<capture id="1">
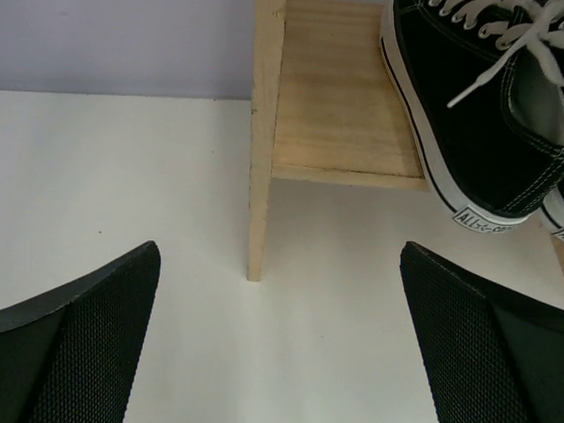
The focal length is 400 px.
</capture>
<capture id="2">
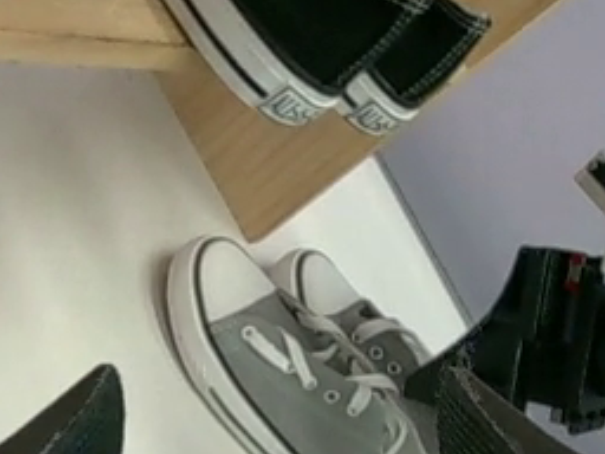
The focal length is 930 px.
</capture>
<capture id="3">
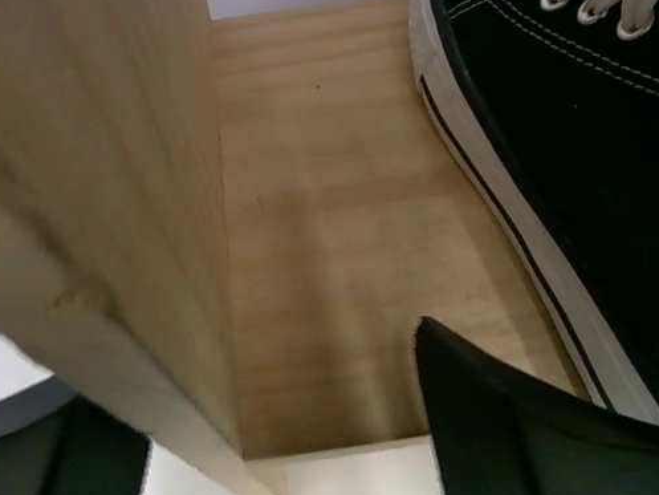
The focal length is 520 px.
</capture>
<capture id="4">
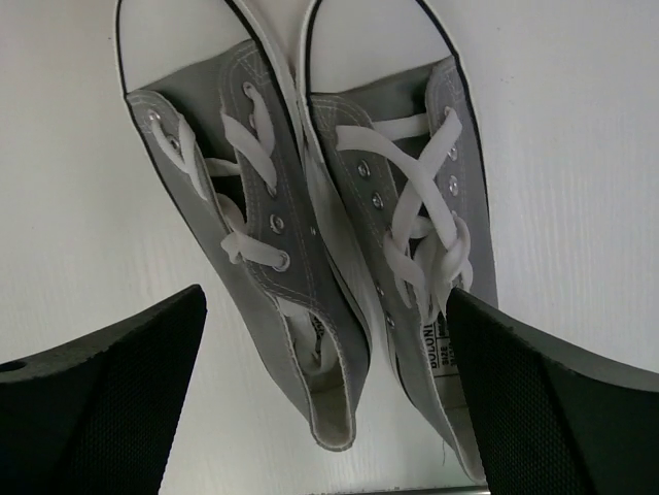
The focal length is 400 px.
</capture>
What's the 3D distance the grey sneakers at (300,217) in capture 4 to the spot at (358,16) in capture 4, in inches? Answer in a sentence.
The distance of the grey sneakers at (300,217) in capture 4 from the spot at (358,16) in capture 4 is about 3.8 inches.
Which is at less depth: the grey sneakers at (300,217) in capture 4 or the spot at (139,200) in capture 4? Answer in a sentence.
Between the grey sneakers at (300,217) in capture 4 and the spot at (139,200) in capture 4, the lens is nearest to the grey sneakers at (300,217) in capture 4.
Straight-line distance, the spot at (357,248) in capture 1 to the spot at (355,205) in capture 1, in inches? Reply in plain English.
Straight-line distance, the spot at (357,248) in capture 1 to the spot at (355,205) in capture 1: 2.5 inches.
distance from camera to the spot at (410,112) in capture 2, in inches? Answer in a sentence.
The estimated depth of the spot at (410,112) in capture 2 from the camera is 15.8 inches.
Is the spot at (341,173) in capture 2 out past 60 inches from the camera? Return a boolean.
False
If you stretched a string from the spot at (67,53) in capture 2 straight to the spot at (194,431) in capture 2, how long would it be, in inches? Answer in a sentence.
The Euclidean distance from the spot at (67,53) in capture 2 to the spot at (194,431) in capture 2 measures 11.7 inches.
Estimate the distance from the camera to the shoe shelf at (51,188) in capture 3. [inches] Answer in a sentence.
The distance from the camera to the shoe shelf at (51,188) in capture 3 is 1.8 inches.
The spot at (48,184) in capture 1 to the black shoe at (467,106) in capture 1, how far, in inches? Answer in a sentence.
The distance of the spot at (48,184) in capture 1 from the black shoe at (467,106) in capture 1 is about 18.6 inches.
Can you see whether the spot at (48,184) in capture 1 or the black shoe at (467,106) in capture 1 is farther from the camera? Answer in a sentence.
Seen from the camera, of the spot at (48,184) in capture 1 and the black shoe at (467,106) in capture 1 the further one is the spot at (48,184) in capture 1.
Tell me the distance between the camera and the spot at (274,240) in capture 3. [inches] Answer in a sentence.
Relative to the camera, the spot at (274,240) in capture 3 sits at a depth of 7.3 inches.
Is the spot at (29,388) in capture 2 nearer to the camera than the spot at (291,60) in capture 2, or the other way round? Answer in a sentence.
Comparing the spot at (291,60) in capture 2 and the spot at (29,388) in capture 2, the smaller distance from the camera belongs to the spot at (291,60) in capture 2.
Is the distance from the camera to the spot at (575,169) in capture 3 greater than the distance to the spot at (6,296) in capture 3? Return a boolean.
True
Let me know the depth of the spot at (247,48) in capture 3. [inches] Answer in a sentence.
The depth at the spot at (247,48) in capture 3 is 9.3 inches.
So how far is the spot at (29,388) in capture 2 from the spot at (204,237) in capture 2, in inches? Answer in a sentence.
The spot at (204,237) in capture 2 lies at a distance from the spot at (29,388) in capture 2 of about 6.5 inches.
